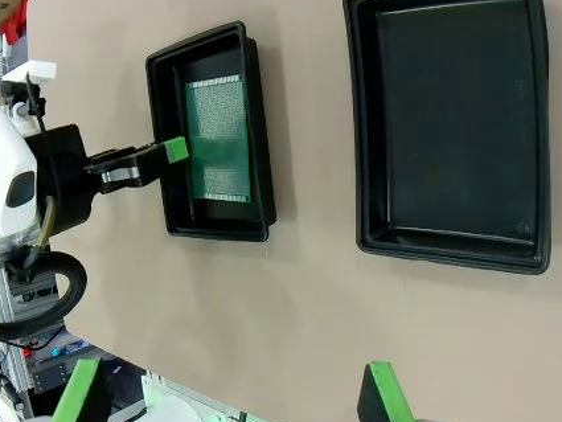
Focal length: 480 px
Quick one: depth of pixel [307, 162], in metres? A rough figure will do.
0.40

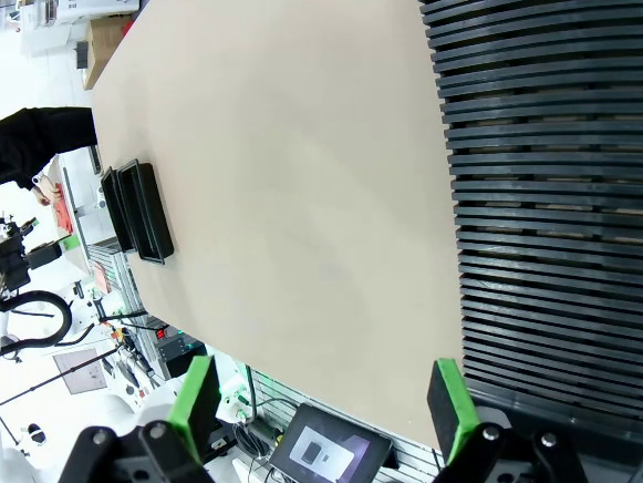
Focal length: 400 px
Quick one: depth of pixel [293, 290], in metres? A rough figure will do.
0.43

